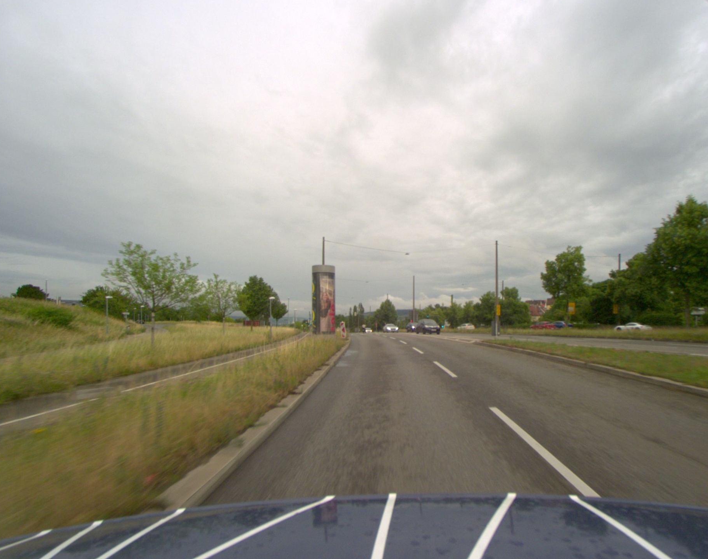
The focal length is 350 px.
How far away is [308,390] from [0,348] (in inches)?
868

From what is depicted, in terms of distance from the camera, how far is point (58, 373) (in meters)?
11.4

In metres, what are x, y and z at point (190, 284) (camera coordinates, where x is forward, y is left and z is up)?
(19.47, 8.29, -0.35)

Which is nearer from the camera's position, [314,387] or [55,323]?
[314,387]

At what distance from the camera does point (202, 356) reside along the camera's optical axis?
18.0 m

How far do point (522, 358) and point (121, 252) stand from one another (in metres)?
18.4

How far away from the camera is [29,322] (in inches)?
1180

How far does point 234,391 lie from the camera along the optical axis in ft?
23.5

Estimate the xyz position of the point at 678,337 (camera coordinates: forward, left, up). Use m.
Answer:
(20.67, -21.44, -3.76)

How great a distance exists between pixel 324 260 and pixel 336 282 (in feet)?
64.4

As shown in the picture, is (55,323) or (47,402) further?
(55,323)

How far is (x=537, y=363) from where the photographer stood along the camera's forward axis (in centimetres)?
1022

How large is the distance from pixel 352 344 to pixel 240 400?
14.6 metres

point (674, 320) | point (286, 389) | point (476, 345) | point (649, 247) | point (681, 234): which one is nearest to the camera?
point (286, 389)

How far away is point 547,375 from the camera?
26.9 feet

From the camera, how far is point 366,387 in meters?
8.08

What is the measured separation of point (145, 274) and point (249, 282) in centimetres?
2575

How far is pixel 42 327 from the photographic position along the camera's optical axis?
98.4 feet

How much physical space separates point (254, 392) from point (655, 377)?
8209mm

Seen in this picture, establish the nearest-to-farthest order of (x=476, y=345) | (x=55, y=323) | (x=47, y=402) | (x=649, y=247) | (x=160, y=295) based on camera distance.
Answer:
(x=47, y=402)
(x=476, y=345)
(x=160, y=295)
(x=649, y=247)
(x=55, y=323)

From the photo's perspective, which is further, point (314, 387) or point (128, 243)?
point (128, 243)

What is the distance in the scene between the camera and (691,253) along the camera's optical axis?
21.1m

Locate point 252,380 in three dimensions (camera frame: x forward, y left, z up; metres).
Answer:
(8.13, 2.26, -2.31)
